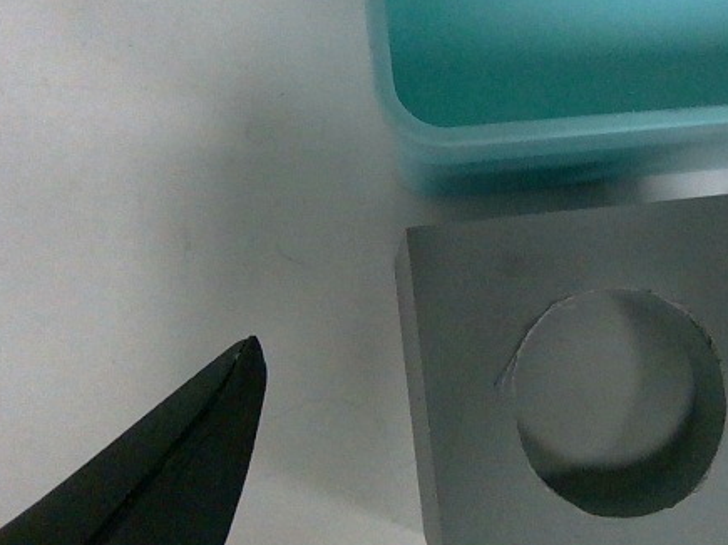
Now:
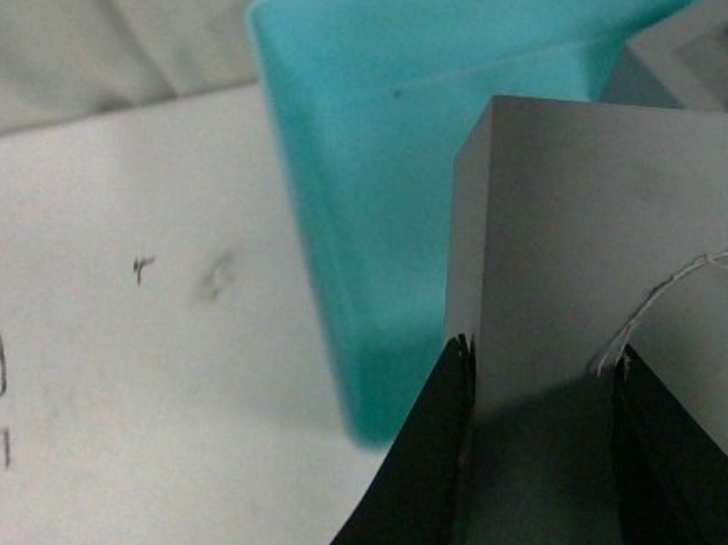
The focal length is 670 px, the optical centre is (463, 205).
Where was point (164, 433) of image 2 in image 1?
[60, 102]
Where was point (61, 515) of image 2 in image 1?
out of view
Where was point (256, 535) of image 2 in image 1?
[180, 279]
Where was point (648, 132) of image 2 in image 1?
moved
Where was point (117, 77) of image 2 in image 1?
out of view
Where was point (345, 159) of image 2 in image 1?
out of view
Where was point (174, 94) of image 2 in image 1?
out of view
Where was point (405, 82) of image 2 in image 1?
out of view
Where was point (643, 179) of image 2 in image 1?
moved
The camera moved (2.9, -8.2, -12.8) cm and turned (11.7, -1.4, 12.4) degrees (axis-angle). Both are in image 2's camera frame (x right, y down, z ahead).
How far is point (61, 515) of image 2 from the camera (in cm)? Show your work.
In image 1: out of view, so can't triangulate
Depth ≈ 33.7 cm
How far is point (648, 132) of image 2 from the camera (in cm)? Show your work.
In image 1: it moved, so can't triangulate
Depth ≈ 9.9 cm
